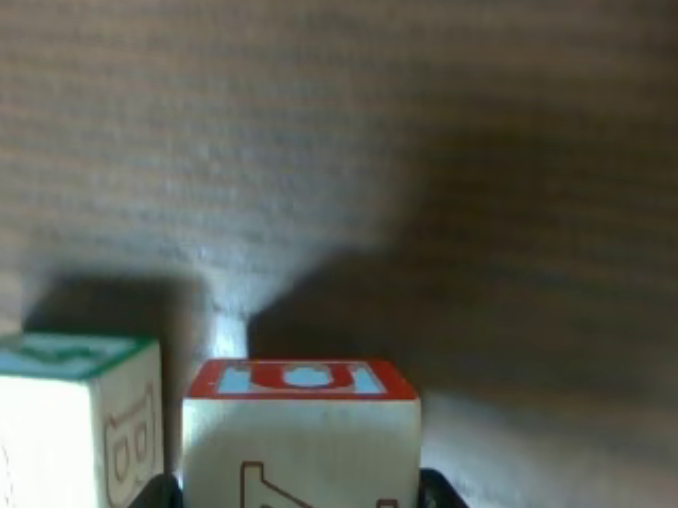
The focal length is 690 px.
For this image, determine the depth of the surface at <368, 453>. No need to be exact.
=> I'd say 9 cm.
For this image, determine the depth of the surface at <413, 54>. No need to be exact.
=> I'd say 11 cm.
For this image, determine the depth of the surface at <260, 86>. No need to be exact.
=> I'd say 12 cm.
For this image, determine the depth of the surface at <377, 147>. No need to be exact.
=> I'd say 12 cm.
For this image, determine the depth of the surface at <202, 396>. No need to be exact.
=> I'd say 9 cm.
